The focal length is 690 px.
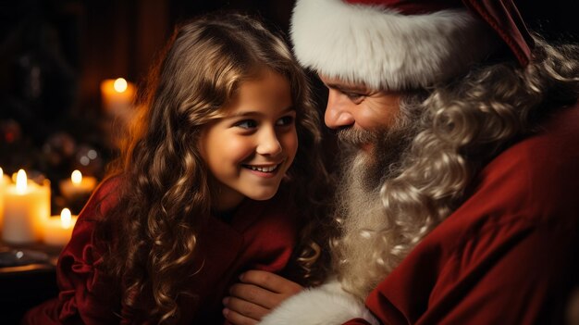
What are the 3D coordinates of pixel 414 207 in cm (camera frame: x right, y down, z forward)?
(27, 10, 147)

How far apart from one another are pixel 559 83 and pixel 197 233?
0.95 metres

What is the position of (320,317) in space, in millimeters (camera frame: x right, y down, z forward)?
(72, 359, 1601)

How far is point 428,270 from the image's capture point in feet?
4.71

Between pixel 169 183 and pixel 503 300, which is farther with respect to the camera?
pixel 169 183

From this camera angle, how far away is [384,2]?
5.00ft

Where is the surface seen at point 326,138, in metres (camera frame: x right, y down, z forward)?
(0.12, -0.08, 2.28)

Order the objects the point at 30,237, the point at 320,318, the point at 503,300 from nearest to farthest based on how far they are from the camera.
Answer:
the point at 503,300
the point at 320,318
the point at 30,237

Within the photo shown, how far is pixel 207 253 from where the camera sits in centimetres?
182

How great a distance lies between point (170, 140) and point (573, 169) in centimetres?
98

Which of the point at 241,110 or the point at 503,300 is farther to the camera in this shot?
the point at 241,110

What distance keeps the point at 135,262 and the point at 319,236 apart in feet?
1.68

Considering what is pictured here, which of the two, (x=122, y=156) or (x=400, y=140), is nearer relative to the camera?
(x=400, y=140)

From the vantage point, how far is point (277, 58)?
174 centimetres

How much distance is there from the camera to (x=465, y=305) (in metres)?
1.33

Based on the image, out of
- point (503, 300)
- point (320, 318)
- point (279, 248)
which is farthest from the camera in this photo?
point (279, 248)

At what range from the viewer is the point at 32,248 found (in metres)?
2.24

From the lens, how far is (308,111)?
1.90 metres

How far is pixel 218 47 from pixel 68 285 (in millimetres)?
756

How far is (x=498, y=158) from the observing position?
1413mm

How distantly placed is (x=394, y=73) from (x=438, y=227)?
0.34 metres

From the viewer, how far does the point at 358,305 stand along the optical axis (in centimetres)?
165

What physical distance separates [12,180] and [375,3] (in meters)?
1.79
